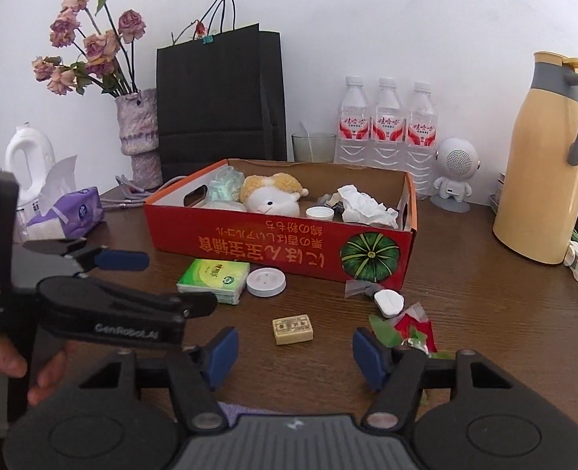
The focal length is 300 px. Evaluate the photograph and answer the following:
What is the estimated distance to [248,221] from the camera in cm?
30.6

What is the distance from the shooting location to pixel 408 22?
42.1cm

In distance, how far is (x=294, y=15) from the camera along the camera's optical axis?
0.479m

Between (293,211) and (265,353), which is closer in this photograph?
(265,353)

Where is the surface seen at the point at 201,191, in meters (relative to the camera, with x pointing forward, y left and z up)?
(0.467, 0.142, 0.072)

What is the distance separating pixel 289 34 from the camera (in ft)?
1.645

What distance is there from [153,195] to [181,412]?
1.196 feet

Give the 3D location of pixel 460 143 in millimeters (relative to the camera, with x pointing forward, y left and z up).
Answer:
(448, -301, 170)

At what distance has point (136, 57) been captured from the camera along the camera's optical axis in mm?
607

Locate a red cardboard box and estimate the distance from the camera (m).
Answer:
(255, 246), 0.319 m

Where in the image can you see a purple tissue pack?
[71,214]

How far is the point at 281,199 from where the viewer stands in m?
0.403

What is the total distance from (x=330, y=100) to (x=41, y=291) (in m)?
0.564

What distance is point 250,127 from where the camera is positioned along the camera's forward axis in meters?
0.502

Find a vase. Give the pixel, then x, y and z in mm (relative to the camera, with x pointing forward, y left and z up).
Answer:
[139,134], at (579, 330, 229)

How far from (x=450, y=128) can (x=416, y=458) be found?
587 millimetres

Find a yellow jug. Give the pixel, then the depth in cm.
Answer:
[544,166], 28.2 cm

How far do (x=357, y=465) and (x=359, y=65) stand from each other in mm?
596

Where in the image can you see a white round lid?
[266, 281]

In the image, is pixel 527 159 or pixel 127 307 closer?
pixel 127 307

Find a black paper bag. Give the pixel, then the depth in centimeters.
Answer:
(219, 102), 50.1 centimeters

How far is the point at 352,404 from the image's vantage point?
0.178 meters
